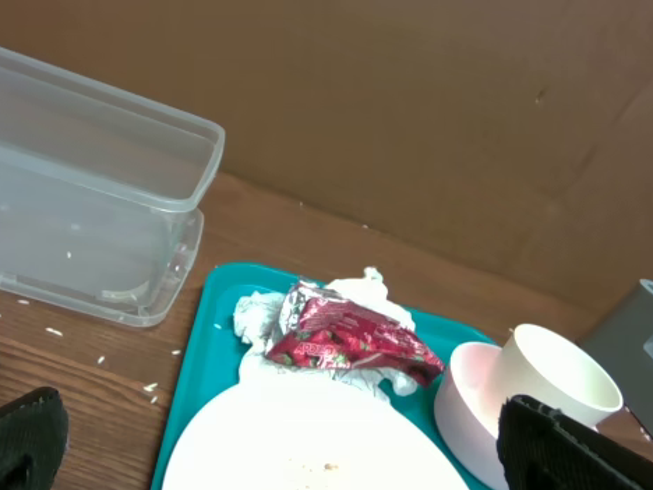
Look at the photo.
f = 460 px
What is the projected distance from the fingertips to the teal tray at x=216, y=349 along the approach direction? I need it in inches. Approximately 7.7 inches.
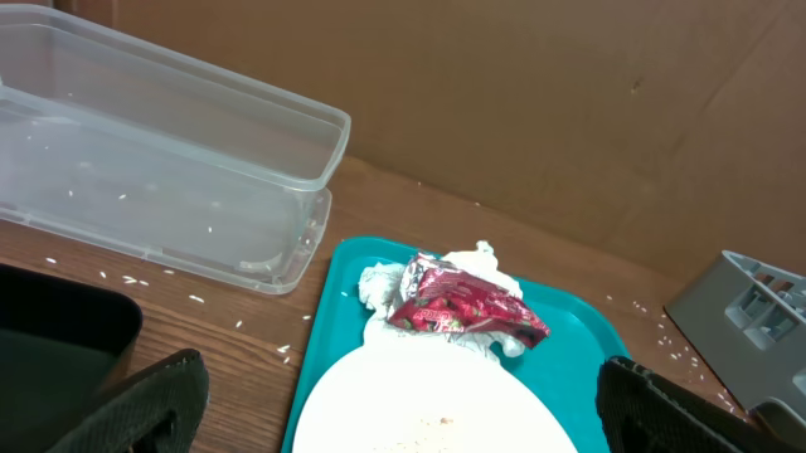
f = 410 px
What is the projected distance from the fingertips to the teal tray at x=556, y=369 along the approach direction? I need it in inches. Approximately 7.9 inches.
